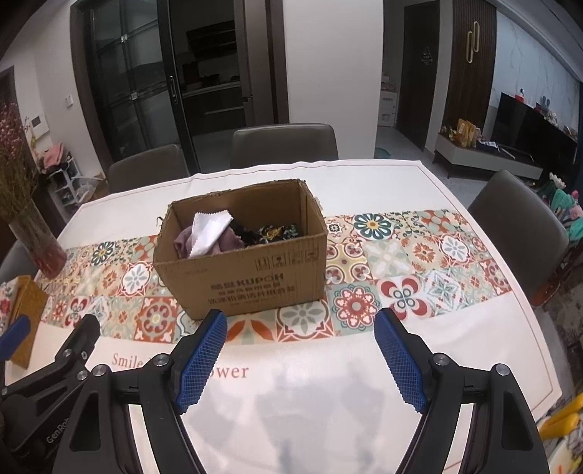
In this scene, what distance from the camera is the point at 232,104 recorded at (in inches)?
118.92

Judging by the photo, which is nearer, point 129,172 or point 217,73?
point 129,172

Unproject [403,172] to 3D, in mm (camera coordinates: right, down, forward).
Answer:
(371, -219, 711)

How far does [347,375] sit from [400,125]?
12.434 ft

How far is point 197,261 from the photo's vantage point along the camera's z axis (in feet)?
0.901

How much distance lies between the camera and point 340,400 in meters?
0.269

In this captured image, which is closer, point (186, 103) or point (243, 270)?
point (243, 270)

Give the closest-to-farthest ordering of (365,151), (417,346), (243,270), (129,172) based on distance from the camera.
(417,346)
(243,270)
(129,172)
(365,151)

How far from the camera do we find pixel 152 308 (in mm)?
394

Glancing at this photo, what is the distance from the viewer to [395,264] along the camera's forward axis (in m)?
0.439

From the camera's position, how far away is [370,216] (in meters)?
0.549

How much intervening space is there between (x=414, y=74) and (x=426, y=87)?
0.385 metres

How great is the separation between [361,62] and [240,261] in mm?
1473

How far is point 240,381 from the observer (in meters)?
0.298

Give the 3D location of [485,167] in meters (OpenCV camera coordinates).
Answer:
(2.181, -0.831, 1.934)

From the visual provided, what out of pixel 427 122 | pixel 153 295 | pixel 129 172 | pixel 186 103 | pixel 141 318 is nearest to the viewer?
pixel 141 318

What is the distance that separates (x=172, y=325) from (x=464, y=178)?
115.14 inches

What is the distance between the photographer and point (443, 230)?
1.639ft

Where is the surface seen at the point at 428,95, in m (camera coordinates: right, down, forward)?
(1.667, -1.779, 2.193)

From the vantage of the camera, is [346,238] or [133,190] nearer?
[346,238]

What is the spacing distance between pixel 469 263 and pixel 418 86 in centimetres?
309.3

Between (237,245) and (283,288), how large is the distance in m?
0.102

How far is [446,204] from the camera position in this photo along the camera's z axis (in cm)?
57.8
